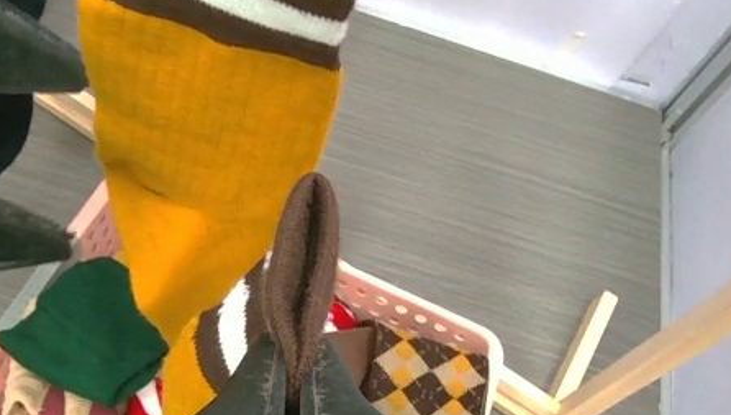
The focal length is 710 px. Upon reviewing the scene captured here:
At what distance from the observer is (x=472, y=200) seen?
2.135 ft

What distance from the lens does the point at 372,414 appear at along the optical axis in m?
0.097

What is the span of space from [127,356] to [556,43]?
578mm

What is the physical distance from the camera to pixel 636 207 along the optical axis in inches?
27.43

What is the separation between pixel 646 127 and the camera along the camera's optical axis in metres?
0.765

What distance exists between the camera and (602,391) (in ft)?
1.470

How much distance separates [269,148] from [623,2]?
23.81 inches

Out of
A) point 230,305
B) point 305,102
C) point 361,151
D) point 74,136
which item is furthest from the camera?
point 361,151

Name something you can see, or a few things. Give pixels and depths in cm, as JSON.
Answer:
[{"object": "argyle sock", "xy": [425, 371], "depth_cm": 44.8}]

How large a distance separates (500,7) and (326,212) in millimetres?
650

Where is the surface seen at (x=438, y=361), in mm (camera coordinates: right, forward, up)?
(46, 453, -99)

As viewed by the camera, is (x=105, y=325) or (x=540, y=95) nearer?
(x=105, y=325)

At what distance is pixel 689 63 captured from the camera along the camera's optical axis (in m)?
0.770

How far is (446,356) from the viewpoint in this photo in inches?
17.95

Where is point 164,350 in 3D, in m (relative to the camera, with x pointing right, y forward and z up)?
(-0.118, 0.403, -0.084)

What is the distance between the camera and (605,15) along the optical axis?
2.445 feet

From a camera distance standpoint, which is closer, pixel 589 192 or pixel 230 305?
pixel 230 305

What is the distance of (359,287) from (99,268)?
174 millimetres
